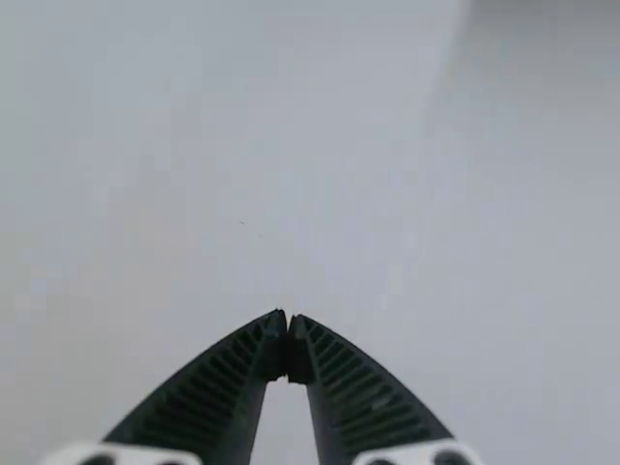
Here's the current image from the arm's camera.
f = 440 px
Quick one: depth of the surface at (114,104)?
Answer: 38.9 cm.
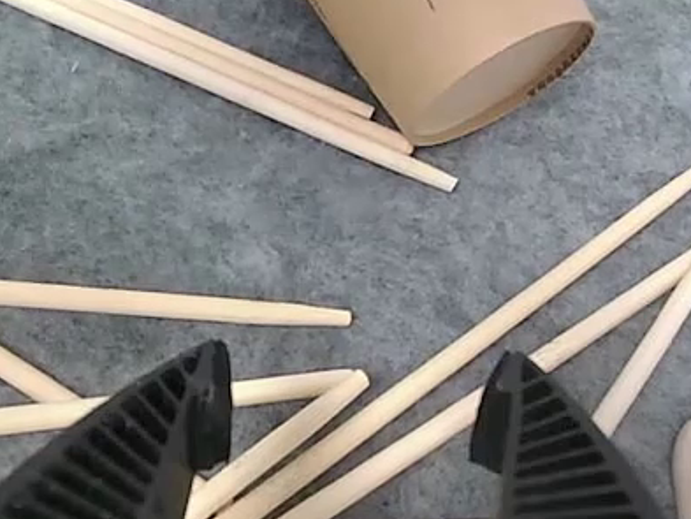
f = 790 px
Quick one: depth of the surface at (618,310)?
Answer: 20.0 cm.
